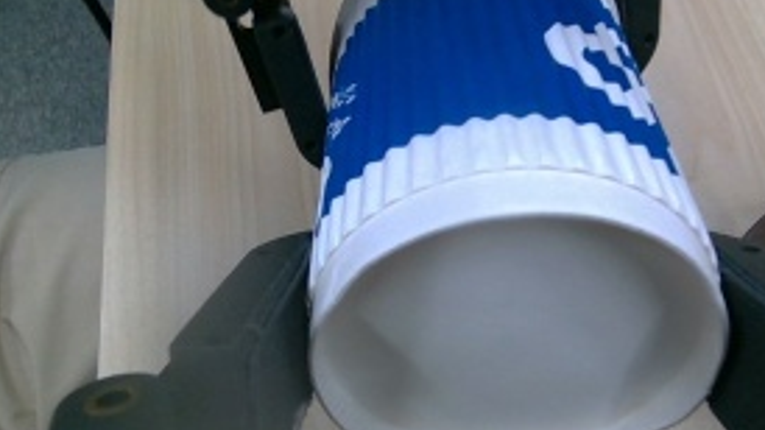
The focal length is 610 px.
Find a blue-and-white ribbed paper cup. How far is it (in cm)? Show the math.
Location: (520, 325)
Opposite edges: (322, 192), (688, 192)
Span in pixels = 688 - 322 = 366 px
Physical span ≈ 4.8 cm
Depth = focal length * physical span / span in pixels = 610 * 4.8 / 366 = 8.0 cm
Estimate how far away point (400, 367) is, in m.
0.081
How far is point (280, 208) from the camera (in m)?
0.244
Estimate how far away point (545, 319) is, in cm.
7.8
